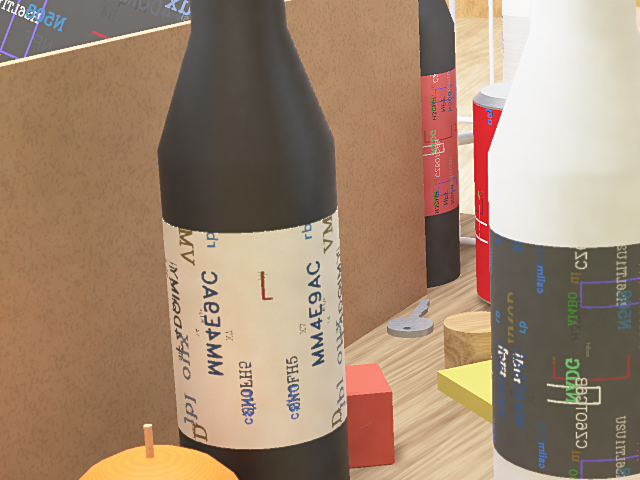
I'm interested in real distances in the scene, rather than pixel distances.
the spot at pixel <368, 322> ↔ the spot at pixel <339, 334> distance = 22.5 cm
less depth (the spot at pixel <269, 346> vs the key at <412, 323>) = The spot at pixel <269, 346>
proximity winner the spot at pixel <462, 234> vs the spot at pixel <525, 373> = The spot at pixel <525, 373>
the spot at pixel <178, 189> observed depth = 49.0 cm
the spot at pixel <339, 334> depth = 51.5 cm
